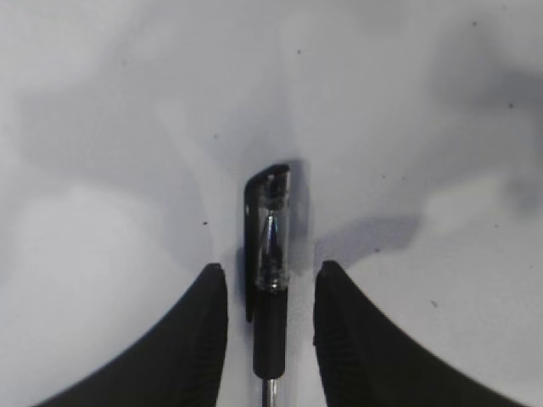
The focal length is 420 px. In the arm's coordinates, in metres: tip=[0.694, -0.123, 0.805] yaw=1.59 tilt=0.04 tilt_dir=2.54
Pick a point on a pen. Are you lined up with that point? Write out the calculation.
Pen: pixel (268, 188)
Going straight down, the gripper lands at: (268, 272)
Offset right in the picture ≈ -0.001 m
Offset up in the picture ≈ 0.025 m
Picture right, in the arm's axes = (cos(yaw), sin(yaw)) = (cos(1.59), sin(1.59)) = (-0.019, 1.000)
Picture up, in the arm's axes = (-sin(yaw), cos(yaw)) = (-1.000, -0.019)
Move = offset right × picture right + offset up × picture up = -0.001 × (-0.019, 1.000) + 0.025 × (-1.000, -0.019) = (-0.025, -0.001) m
Goal = tip + move = (0.694, -0.123) + (-0.025, -0.001) = (0.669, -0.124) m
Distance to move = √((-0.025)² + (-0.001)²) = 0.025 m
Lined up (within 0.02 m)? 0.025 ≥ 0.02, so no
